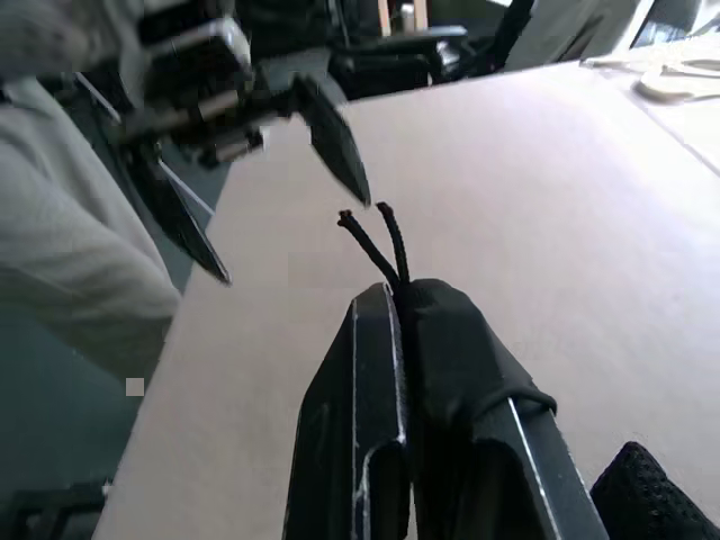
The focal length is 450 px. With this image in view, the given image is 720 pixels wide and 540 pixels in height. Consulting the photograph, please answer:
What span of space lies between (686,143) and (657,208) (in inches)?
3.94

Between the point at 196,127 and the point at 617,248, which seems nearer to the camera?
the point at 196,127

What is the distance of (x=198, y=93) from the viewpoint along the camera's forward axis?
0.20m

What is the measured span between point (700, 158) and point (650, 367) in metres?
0.21

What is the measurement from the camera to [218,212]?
437mm

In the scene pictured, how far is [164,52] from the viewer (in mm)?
192

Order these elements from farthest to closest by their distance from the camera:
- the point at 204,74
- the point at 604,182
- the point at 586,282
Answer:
the point at 604,182, the point at 586,282, the point at 204,74

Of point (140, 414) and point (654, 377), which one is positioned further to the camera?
point (140, 414)

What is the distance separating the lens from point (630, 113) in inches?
16.20

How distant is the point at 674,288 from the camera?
0.805 ft

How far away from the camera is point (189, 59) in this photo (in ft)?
0.64

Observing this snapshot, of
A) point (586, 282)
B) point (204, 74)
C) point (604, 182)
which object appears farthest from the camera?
point (604, 182)

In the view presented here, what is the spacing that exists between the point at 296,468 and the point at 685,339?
23.6 centimetres

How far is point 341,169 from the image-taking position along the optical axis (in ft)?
0.74

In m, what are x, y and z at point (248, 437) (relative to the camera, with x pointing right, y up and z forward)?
(-0.058, -0.090, 0.240)

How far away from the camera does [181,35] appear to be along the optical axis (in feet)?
0.63

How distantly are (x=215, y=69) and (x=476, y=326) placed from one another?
7.26 inches

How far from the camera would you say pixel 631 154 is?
35.7cm

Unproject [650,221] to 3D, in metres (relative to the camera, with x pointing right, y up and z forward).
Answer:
(0.195, 0.033, 0.291)

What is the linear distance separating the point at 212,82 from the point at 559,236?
0.23 m

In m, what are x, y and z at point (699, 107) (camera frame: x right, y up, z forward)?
(0.302, 0.145, 0.387)

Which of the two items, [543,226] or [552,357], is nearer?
[552,357]

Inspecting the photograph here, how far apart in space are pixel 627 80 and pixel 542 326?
36.6 cm
